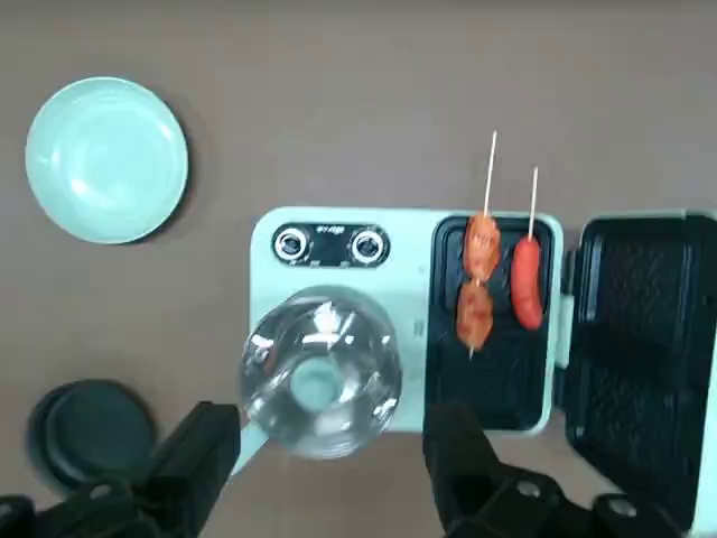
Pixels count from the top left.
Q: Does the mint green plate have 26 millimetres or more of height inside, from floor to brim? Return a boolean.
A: False
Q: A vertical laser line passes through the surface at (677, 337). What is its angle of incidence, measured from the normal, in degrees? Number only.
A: 74
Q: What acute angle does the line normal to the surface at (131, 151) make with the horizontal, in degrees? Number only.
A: 89
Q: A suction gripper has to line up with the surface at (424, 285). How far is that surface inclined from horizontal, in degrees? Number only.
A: 2
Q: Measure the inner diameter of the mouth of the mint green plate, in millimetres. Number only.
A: 188
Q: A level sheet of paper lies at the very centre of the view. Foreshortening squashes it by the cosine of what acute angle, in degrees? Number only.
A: 5
